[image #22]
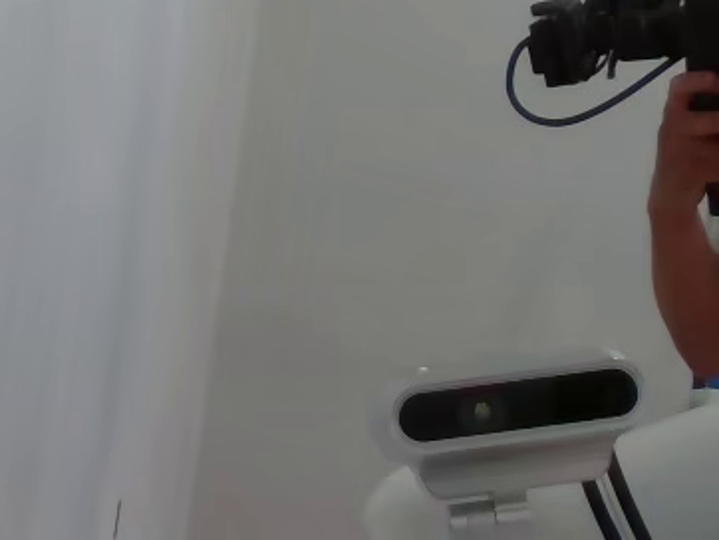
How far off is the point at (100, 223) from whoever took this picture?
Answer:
It's 1.18 meters away.
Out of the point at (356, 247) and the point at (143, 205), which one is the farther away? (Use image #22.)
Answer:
Farther: the point at (356, 247)
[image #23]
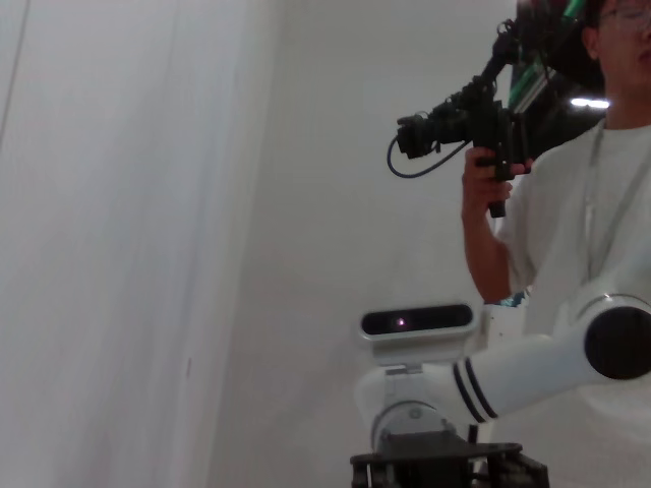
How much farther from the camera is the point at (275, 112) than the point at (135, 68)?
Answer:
0.96 meters, approximately.
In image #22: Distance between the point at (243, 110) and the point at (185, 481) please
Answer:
Close to 0.55 meters.
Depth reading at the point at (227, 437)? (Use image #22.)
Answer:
It's roughly 1.78 meters from the lens.
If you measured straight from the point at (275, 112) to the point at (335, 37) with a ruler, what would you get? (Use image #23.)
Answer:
They're about 0.29 meters apart.
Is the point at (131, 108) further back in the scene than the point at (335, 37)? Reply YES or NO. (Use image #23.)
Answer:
NO
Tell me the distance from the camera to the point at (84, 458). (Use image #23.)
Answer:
Maybe 0.91 meters.
